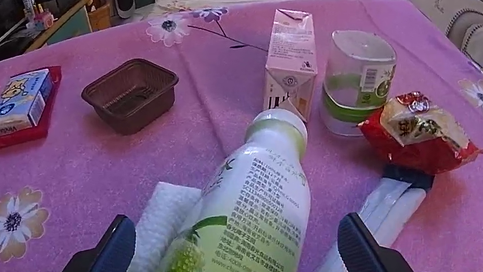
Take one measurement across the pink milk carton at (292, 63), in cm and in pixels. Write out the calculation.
Physical span ≈ 3.9 cm
Edge pixels: (266, 59), (317, 68)
Span in pixels = √((317 − 266)² + (68 − 59)²) = 52 px
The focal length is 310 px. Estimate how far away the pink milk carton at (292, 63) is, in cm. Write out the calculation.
Depth = focal length × physical span / span in pixels = 310 × 3.9 / 52 = 23.2 cm
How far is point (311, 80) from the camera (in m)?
0.219
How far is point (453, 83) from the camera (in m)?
0.292
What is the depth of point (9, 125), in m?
0.230
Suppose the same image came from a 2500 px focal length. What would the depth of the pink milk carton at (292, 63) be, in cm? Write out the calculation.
Depth = focal length × physical span / span in pixels = 2500 × 3.9 / 52 = 187.5 cm
